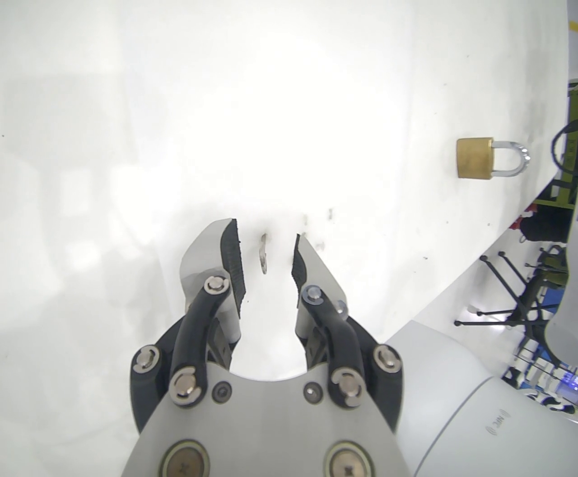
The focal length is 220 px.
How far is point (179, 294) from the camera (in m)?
0.141
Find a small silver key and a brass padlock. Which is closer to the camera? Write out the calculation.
Small silver key: pixel (263, 261), depth ≈ 15.6 cm
Brass padlock: pixel (473, 157), depth ≈ 21.8 cm
Comparison: 15.6 < 21.8
Closer: small silver key
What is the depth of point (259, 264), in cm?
16.1
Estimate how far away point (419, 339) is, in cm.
36.0
